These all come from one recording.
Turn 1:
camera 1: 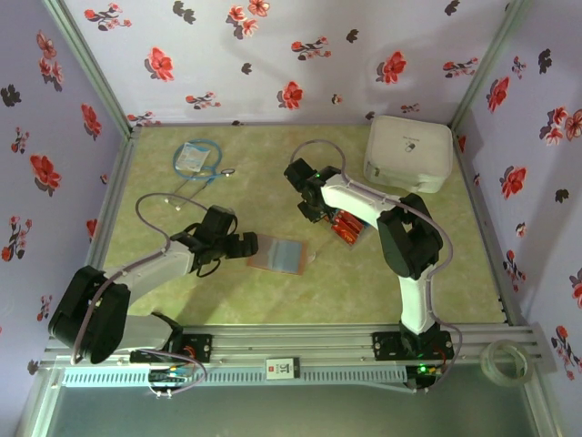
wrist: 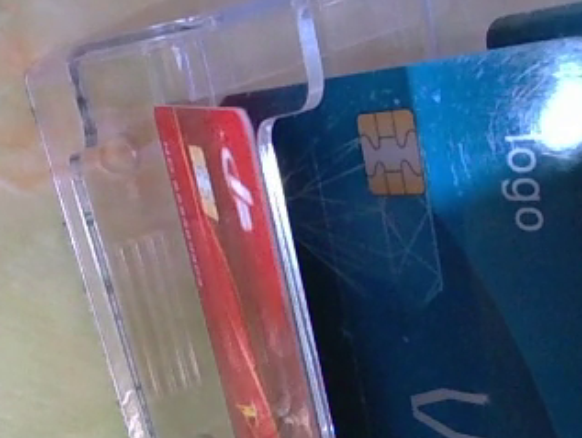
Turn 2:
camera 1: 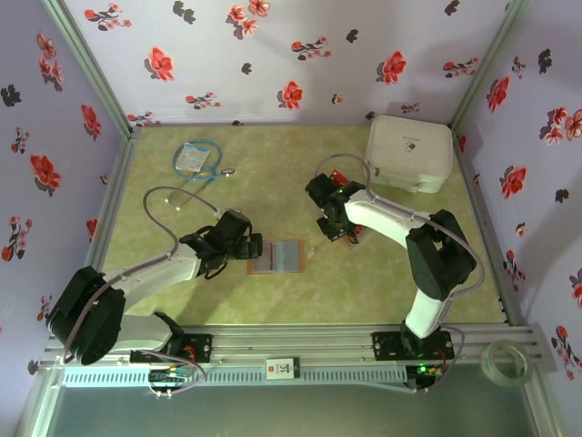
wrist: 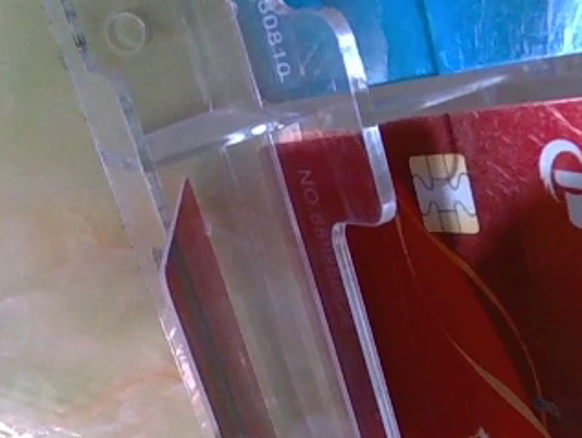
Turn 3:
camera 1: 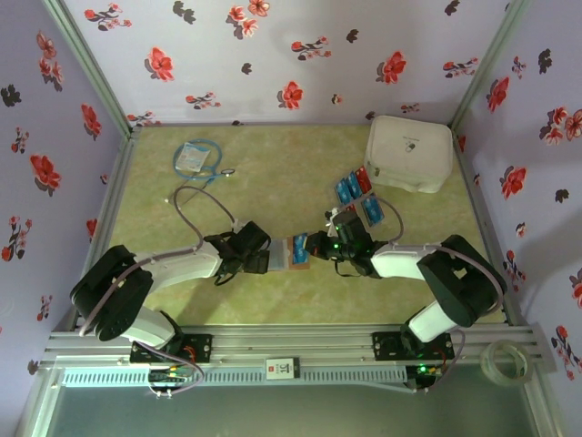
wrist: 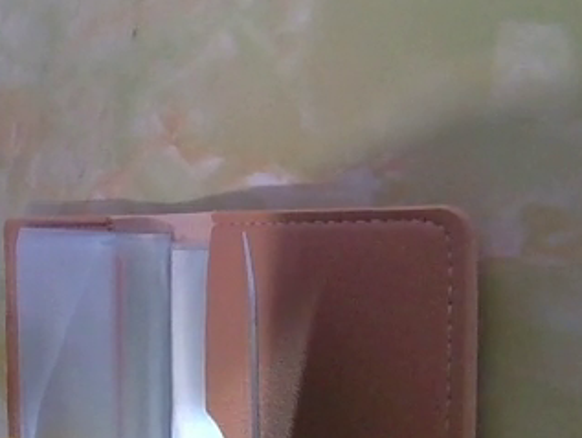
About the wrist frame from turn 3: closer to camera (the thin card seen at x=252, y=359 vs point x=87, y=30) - The thin card seen at x=252, y=359.
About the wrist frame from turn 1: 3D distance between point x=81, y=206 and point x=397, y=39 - 7 cm.
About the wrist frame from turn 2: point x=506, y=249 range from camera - 9 cm.
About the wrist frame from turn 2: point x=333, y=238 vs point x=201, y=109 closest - Point x=333, y=238.
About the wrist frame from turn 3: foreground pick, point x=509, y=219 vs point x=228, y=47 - Point x=509, y=219.
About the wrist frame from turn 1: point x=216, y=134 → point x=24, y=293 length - 5 cm.
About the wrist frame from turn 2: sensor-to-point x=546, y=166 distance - 8 cm.
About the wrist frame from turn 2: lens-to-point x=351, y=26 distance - 9 cm.
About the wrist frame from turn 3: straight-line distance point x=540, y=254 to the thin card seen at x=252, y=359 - 6 cm.
